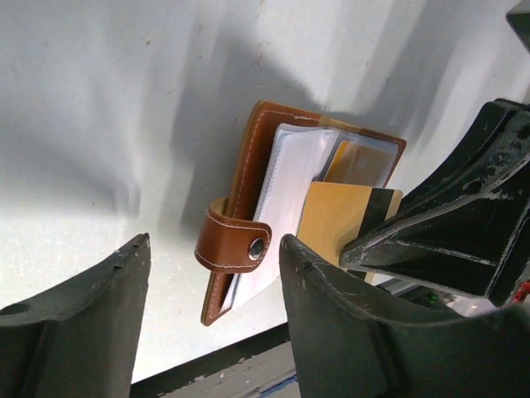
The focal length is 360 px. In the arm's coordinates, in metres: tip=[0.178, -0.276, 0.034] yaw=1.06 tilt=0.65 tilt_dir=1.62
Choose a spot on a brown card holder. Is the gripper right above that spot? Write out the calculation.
Brown card holder: pixel (229, 235)
Going straight down, the gripper lands at: (214, 245)
Offset right in the picture ≈ 0.005 m
Offset up in the picture ≈ 0.005 m
Picture right, in the arm's axes = (cos(yaw), sin(yaw)) = (cos(1.06), sin(1.06)) = (0.489, 0.872)
Picture up, in the arm's axes = (-sin(yaw), cos(yaw)) = (-0.872, 0.489)
Move = offset right × picture right + offset up × picture up = 0.005 × (0.489, 0.872) + 0.005 × (-0.872, 0.489) = (-0.002, 0.007) m
Goal = tip + move = (0.178, -0.276) + (-0.002, 0.007) = (0.176, -0.269) m
Length of the move = √((-0.002)² + 0.007²) = 0.007 m
Lined up (within 0.02 m)? 0.007 < 0.02, so yes
